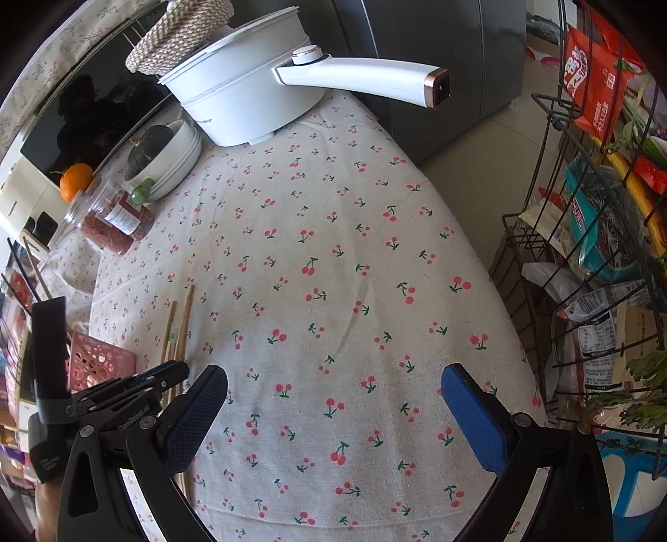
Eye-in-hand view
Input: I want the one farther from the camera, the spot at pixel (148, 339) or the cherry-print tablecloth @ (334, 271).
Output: spot at pixel (148, 339)
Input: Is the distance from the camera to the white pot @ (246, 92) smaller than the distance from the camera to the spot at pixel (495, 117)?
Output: Yes.
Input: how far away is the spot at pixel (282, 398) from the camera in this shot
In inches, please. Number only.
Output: 7.3
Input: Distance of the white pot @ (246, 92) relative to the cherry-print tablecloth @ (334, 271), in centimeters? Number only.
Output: 26.5
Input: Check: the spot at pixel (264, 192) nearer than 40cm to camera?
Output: Yes.
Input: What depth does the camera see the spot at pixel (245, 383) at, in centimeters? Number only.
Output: 19.9
